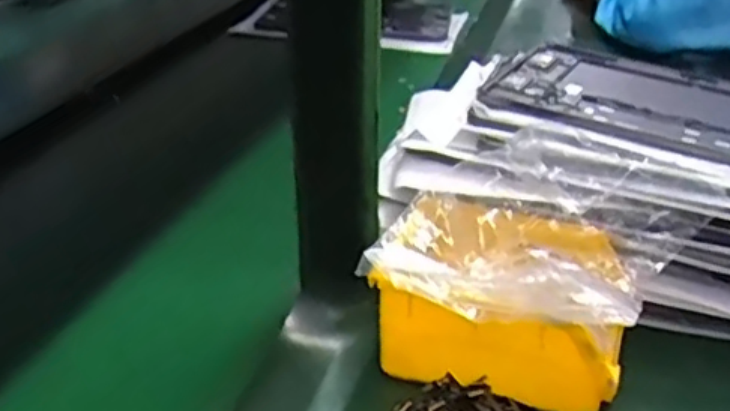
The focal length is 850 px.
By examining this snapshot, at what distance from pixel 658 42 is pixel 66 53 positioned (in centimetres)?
98.9

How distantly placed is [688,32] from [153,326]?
784 millimetres

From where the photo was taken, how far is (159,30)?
5.180 ft

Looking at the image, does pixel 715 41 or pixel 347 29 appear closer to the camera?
pixel 347 29

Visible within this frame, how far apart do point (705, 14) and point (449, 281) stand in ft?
2.423

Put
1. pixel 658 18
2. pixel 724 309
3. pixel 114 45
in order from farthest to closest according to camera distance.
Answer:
pixel 114 45 > pixel 658 18 > pixel 724 309

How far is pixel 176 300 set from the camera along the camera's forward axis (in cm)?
58.4

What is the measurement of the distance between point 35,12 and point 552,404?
1.005m

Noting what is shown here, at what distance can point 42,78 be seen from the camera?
1480 millimetres

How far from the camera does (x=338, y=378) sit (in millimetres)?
486

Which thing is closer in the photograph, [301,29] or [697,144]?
[301,29]

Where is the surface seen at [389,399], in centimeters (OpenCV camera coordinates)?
(1.4, 10.8, 46.5)

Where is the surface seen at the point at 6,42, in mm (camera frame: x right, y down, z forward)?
(-473, -215, 1179)

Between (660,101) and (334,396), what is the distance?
311mm

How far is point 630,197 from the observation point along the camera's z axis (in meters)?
0.494

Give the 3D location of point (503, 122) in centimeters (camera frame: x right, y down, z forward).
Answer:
(8.7, -5.2, 53.1)

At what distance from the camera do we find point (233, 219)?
0.649 m

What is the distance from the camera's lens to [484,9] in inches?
49.03

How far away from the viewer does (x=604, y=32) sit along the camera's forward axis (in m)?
1.127

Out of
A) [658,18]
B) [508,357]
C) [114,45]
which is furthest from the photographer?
[114,45]

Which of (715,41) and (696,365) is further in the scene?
(715,41)

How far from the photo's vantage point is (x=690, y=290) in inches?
20.16
